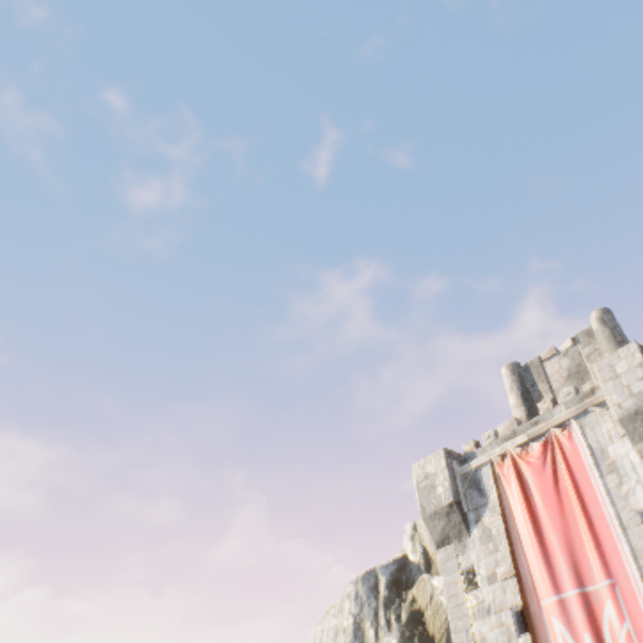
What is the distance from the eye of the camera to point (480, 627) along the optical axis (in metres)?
16.6

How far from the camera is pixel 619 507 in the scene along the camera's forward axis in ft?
47.9

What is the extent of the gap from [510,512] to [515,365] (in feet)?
30.8

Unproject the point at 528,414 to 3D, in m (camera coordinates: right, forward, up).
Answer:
(8.95, 23.27, -4.07)

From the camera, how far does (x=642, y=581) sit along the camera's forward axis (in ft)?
44.4

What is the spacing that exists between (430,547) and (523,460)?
337 inches

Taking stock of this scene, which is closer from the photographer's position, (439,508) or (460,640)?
(460,640)

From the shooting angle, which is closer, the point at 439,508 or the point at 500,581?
the point at 500,581

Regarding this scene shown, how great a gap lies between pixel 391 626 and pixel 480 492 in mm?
6504

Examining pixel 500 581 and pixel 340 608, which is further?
pixel 340 608

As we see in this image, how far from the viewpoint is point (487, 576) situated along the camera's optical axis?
17.0 meters

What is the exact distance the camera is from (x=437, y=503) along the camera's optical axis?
1890 cm

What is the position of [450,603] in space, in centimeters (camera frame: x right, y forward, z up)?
(416, 1771, -882)

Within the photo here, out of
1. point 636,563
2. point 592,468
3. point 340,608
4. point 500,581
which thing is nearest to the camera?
point 636,563

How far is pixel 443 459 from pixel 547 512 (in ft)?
14.0

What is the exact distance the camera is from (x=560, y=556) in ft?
49.9

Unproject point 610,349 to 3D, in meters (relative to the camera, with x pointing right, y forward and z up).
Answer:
(11.68, 21.27, -1.22)

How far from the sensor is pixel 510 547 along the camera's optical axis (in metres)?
16.5

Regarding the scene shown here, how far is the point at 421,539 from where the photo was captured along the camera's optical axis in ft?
82.0

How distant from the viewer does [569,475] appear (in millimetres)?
15848

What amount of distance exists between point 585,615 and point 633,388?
6.09 meters

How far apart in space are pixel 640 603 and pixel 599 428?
455 centimetres

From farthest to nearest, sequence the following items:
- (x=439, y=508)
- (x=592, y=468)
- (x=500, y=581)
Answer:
1. (x=439, y=508)
2. (x=500, y=581)
3. (x=592, y=468)
